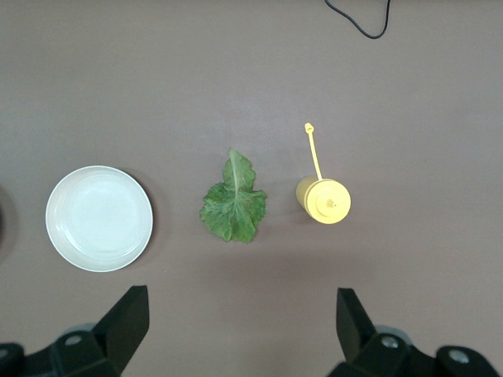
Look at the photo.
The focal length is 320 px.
> Tapping the yellow squeeze bottle near (324, 198) on its left side as the camera sees it: will that move the yellow squeeze bottle near (324, 198) away from the lettuce leaf near (232, 212)?
yes
> If I put my fingers on the left side of the yellow squeeze bottle near (324, 198), from the camera's view, are they between the yellow squeeze bottle near (324, 198) and the lettuce leaf near (232, 212)?
yes
